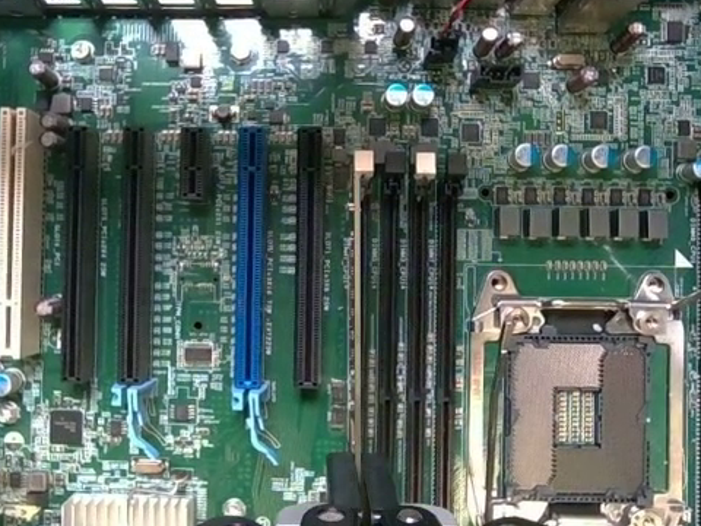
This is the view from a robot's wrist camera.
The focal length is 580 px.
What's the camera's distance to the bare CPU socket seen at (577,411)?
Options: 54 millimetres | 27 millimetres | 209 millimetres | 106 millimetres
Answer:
209 millimetres
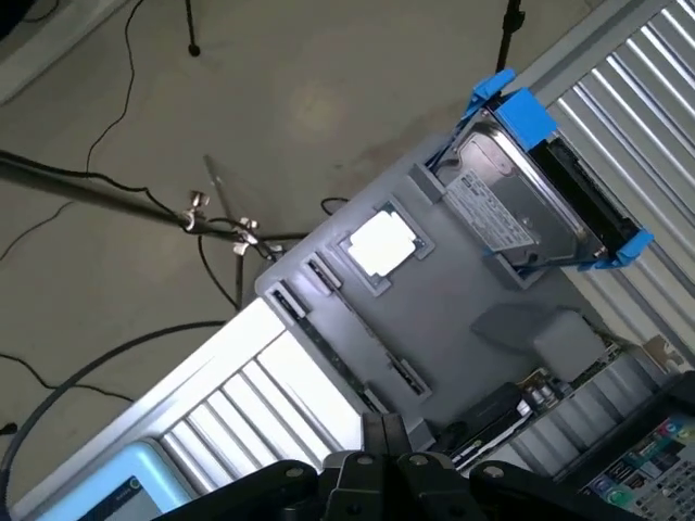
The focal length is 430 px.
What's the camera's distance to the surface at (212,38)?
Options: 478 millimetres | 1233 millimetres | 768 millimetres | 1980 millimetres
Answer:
1233 millimetres
